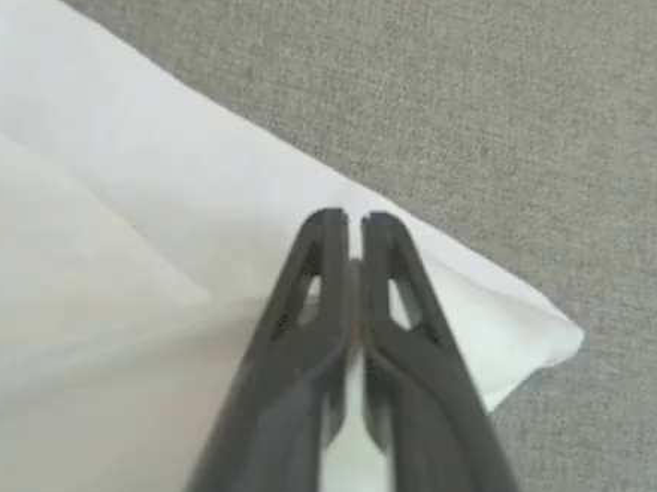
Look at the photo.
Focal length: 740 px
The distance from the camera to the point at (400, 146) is 16cm.
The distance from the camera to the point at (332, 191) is 15cm.
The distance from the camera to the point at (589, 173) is 18cm.
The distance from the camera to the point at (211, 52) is 15cm.
